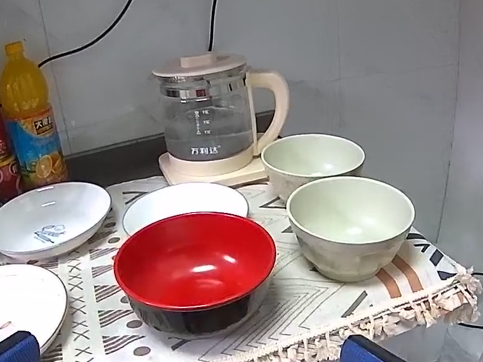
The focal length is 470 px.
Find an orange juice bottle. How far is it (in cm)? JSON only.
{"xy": [26, 106], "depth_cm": 68.9}
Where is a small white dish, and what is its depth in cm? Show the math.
Position in the image: (193, 196)
Opposite edges: (124, 214), (242, 195)
Apparent size = sqrt((242 - 124)**2 + (214 - 195)**2) = 120 px
True size ~ 16.8 cm
Depth = focal length * true size / apparent size = 470 * 16.8 / 120 = 65.8 cm
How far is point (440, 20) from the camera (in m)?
0.92
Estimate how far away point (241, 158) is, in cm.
72.7
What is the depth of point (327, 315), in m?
0.47
